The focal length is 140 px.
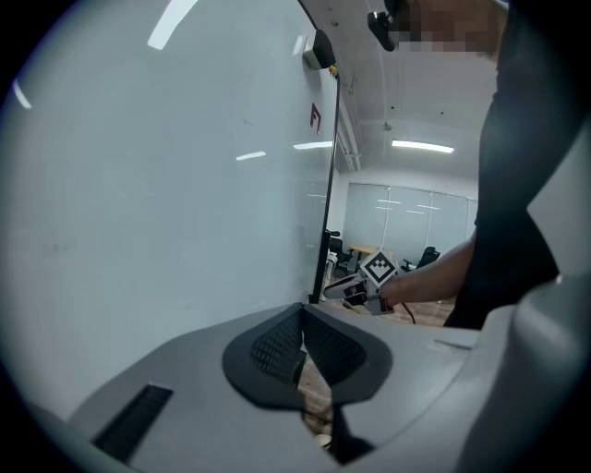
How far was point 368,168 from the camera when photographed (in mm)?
3170

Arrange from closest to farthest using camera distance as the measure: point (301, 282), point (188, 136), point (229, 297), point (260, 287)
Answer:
point (188, 136)
point (229, 297)
point (260, 287)
point (301, 282)

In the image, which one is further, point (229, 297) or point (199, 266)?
point (229, 297)

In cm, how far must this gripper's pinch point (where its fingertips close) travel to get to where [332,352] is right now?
4.7

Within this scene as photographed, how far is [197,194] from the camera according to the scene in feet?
0.31

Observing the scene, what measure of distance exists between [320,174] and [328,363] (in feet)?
1.11

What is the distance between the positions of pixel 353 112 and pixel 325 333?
3.02m

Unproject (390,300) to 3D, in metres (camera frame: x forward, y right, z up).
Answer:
(0.289, 0.229, -0.159)

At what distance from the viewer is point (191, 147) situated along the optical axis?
81 millimetres

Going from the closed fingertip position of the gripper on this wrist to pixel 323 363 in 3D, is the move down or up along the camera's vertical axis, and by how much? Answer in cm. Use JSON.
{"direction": "down", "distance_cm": 3.3}

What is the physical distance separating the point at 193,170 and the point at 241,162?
51mm

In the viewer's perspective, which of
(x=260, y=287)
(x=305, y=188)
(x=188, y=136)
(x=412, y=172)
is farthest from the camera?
(x=412, y=172)

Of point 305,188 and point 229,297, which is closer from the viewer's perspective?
point 229,297

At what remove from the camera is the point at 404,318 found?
62.68 inches

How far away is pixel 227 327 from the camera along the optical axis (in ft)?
0.23

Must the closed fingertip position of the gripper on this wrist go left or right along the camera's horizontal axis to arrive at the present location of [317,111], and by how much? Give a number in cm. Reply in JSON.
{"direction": "right", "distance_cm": 3.6}

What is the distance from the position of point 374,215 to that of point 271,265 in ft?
12.03

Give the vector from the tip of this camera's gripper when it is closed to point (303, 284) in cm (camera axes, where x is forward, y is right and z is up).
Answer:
(22.1, 0.7, -6.4)

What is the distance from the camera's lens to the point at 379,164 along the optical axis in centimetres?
304.5

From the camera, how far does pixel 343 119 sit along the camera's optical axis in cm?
166.4

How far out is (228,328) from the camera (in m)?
0.07

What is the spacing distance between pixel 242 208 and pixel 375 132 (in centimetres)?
358.2

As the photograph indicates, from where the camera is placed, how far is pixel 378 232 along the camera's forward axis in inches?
126.84

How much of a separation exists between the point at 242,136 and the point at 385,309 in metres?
0.43

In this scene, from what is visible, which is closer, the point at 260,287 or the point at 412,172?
the point at 260,287

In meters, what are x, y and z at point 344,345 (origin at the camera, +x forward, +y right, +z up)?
(0.062, 0.026, -0.059)

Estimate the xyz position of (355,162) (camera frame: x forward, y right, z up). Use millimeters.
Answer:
(2947, 1397, 1769)
